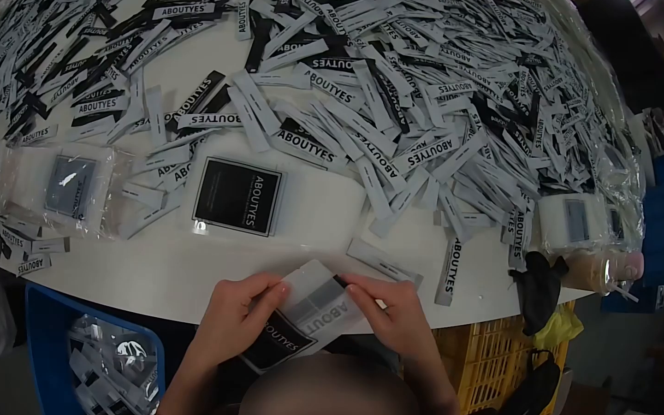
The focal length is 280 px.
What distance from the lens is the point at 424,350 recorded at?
0.266m

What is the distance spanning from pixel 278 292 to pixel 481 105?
18.33 inches

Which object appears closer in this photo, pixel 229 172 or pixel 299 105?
pixel 229 172

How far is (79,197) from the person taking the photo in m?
0.276

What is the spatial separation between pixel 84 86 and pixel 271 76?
1.195 feet

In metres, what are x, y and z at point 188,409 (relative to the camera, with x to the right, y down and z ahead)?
(-0.159, 0.234, 0.230)

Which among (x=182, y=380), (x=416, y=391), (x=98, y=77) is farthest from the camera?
(x=98, y=77)

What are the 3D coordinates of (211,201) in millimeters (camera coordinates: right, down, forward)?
(-154, -8, 339)

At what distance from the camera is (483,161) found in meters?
0.435

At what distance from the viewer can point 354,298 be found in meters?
0.282

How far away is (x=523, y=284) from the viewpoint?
0.417m

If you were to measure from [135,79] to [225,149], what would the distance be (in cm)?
23.1

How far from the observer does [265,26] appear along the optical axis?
410 mm

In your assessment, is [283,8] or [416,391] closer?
[416,391]

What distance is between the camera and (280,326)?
11.50 inches

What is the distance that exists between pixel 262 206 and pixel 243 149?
3.16 inches

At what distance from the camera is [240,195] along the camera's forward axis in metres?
0.352

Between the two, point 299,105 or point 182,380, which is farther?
point 299,105

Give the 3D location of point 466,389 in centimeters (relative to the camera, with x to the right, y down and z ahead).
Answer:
(29.2, 38.0, 45.6)

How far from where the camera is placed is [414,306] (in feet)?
0.873

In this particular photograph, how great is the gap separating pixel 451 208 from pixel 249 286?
30.6 cm

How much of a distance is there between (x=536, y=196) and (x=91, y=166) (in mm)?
738

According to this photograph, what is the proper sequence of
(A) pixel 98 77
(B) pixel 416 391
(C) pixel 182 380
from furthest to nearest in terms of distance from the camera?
(A) pixel 98 77 → (B) pixel 416 391 → (C) pixel 182 380
